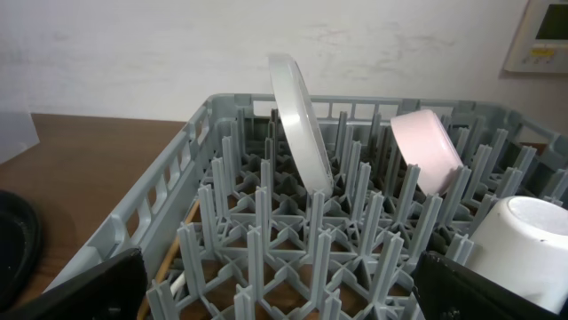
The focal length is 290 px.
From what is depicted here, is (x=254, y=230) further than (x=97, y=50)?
No

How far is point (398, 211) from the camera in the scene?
340 millimetres

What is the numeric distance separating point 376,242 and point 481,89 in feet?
1.410

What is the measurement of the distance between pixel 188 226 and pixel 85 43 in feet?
1.907

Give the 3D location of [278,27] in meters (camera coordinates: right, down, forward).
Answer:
(-0.006, -0.248, 0.539)

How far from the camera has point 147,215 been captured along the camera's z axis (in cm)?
26.3

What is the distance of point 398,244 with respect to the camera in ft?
0.697

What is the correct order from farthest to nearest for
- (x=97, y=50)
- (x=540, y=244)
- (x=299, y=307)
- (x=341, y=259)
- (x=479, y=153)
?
(x=97, y=50), (x=479, y=153), (x=341, y=259), (x=299, y=307), (x=540, y=244)

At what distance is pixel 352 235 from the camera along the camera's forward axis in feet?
1.069

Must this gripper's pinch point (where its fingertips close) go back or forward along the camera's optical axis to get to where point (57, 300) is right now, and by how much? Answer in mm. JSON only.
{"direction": "back", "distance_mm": 35}

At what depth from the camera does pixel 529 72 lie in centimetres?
52.5

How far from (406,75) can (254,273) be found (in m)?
0.485

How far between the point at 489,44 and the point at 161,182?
23.10 inches

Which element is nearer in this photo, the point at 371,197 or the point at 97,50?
the point at 371,197

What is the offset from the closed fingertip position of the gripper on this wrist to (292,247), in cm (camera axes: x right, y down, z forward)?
(1.2, 6.1, 21.7)

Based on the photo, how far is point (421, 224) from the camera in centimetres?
27.4

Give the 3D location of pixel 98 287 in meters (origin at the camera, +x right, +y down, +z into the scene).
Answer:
(-0.045, 0.032, 0.071)

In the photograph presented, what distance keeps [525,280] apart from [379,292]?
0.103 m

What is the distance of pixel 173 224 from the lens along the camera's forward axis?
0.306m

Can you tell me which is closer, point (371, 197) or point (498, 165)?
point (371, 197)

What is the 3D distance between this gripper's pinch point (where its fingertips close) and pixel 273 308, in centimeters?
17.5

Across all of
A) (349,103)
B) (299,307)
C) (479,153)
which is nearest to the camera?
(299,307)

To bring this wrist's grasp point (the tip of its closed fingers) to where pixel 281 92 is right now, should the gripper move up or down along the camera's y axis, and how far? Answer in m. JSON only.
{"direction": "up", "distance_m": 0.095}

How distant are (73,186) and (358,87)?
52.3cm

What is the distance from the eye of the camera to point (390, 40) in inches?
20.74

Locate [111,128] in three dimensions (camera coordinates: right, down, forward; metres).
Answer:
(-0.369, -0.067, 0.622)

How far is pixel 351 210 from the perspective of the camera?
1.124ft
